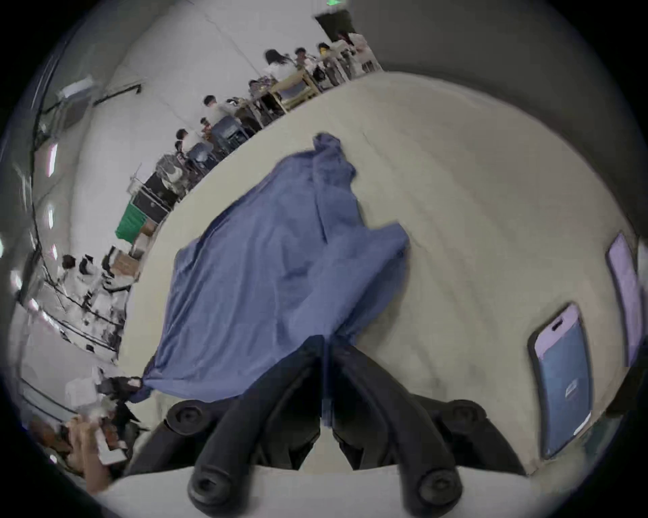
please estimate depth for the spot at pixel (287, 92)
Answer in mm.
Approx. 1869 millimeters.
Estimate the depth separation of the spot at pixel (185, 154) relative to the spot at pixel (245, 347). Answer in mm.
Approx. 2280 millimeters.
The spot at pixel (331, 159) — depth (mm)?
Approx. 339 millimeters.
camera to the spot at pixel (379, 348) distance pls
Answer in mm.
Approx. 174 millimeters.
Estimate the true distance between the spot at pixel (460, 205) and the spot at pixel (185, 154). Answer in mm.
Approx. 3966 millimeters.
